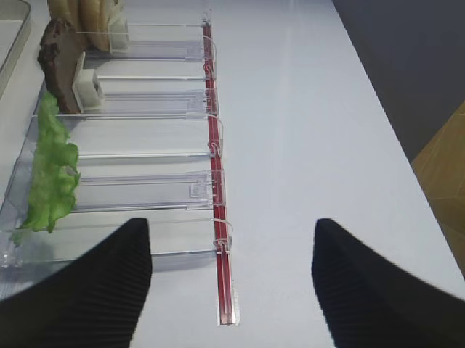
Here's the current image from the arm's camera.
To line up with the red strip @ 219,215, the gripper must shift left.
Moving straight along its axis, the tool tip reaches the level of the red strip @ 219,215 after 18.1 centimeters.
